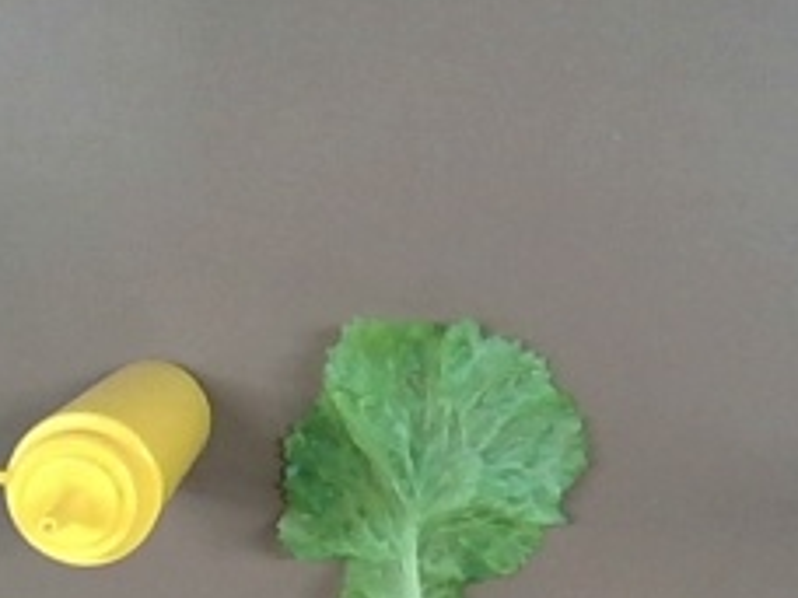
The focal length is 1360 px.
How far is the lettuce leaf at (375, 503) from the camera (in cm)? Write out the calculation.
Real size ~ 10.3 cm
Edge pixels: (283, 461), (515, 569)
Size in pixels = sqrt((515 - 283)**2 + (569 - 461)**2) = 256 px
Distance from the camera = focal length * real size / size in pixels = 1360 * 10.3 / 256 = 54.7 cm
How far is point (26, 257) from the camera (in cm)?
53.9
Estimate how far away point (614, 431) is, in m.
0.545
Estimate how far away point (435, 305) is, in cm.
53.8
